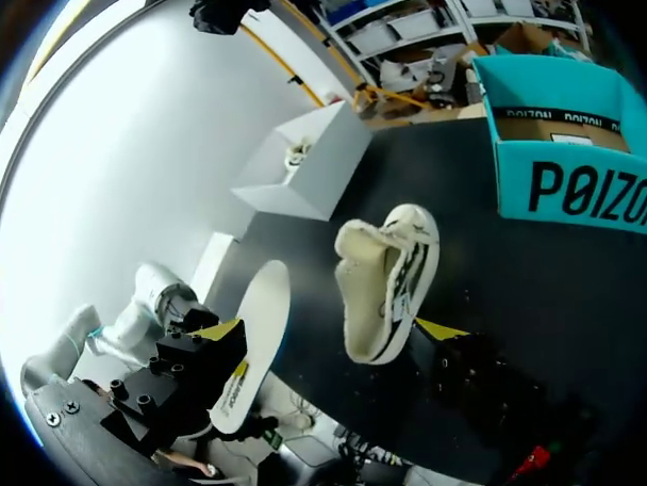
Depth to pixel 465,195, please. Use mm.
332 mm.
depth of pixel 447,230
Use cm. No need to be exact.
33 cm.
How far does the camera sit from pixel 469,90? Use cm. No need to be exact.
109 cm.
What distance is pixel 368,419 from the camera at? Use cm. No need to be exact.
26 cm.
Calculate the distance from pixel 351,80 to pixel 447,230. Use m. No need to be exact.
2.33 m.
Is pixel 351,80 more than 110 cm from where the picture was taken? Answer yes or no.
Yes.
